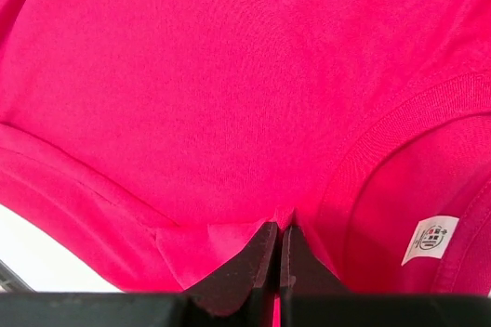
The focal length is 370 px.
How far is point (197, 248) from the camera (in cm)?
25.5
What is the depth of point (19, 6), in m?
0.287
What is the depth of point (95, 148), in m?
0.287
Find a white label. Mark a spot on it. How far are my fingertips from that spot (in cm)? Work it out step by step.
Where the fingertips would meet: at (280, 234), depth ≈ 14.9 cm
White label: at (431, 239), depth ≈ 19.2 cm
Forward = object depth - fingertip depth = 19.2 - 14.9 = 4.3 cm
Right of the fingertips ≈ 7.8 cm
Down from the fingertips ≈ 0.7 cm
Straight-line distance = sqrt(forward^2 + right^2 + down^2) = sqrt(4.3^2 + 7.8^2 + 0.7^2) = 8.9 cm
